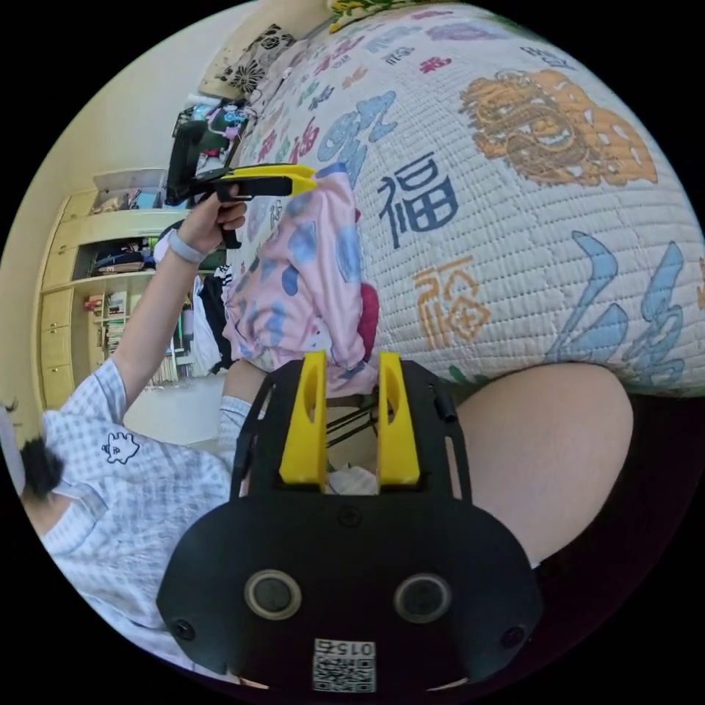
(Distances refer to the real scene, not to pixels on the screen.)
I want to know how far pixel column 349, row 374 is from pixel column 219, row 275. A rough figure will do.

768 millimetres

Range to pixel column 233, row 412? A rough figure will do.

525 millimetres

How much extra depth does pixel column 219, row 275 have over pixel column 236, row 211? A rough figure will do.

470 millimetres

Does the camera see pixel column 355, row 316 at a greater distance than pixel column 412, row 286?

yes

